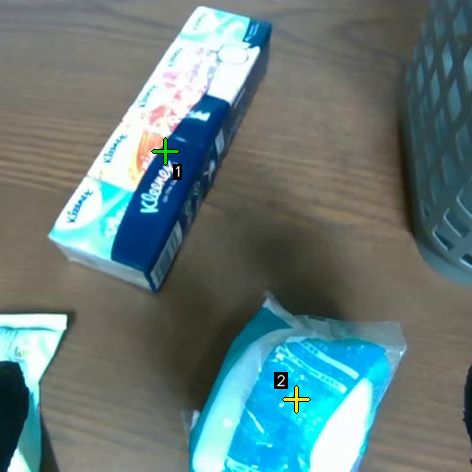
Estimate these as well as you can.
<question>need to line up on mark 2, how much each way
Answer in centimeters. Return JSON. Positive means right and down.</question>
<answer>{"right_cm": 4.0, "down_cm": 11.6}</answer>
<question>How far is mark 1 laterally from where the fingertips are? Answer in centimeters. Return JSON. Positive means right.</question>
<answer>{"right_cm": -4.5}</answer>
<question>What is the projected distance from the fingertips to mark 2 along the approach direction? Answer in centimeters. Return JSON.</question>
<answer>{"result_cm": 10.5}</answer>
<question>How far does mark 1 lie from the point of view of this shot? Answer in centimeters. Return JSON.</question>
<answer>{"result_cm": 31.4}</answer>
